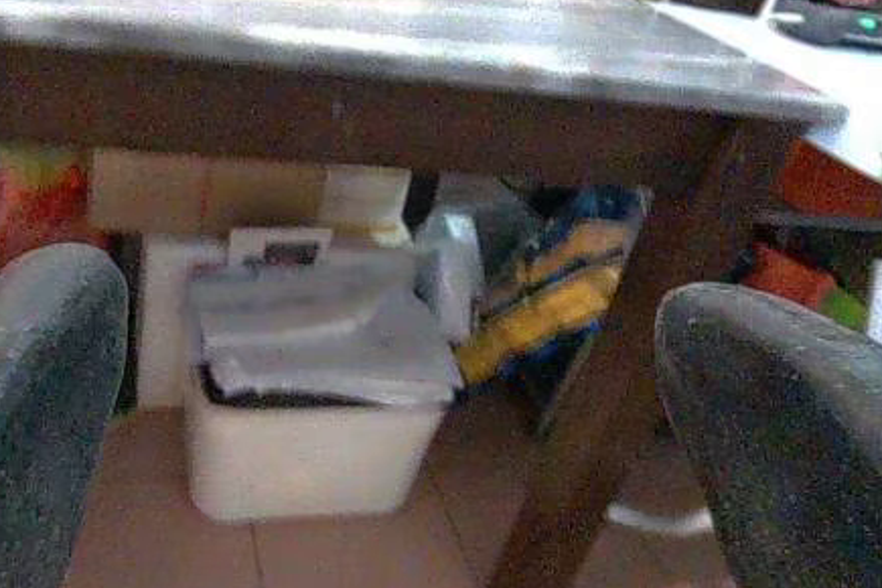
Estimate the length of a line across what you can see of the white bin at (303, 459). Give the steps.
Actual size ≈ 30.3 cm
Edge pixels: (186, 442), (417, 476)
Apparent size = √((417 − 186)² + (476 − 442)²) = 233 px
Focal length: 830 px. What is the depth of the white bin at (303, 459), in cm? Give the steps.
Depth = focal length × actual size / apparent size = 830 × 30.3 / 233 = 107.9 cm
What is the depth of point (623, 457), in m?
0.814
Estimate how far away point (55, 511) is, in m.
0.079
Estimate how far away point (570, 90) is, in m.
0.553
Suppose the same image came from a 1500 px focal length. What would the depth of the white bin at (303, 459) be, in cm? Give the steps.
Depth = focal length × actual size / apparent size = 1500 × 30.3 / 233 = 195.1 cm
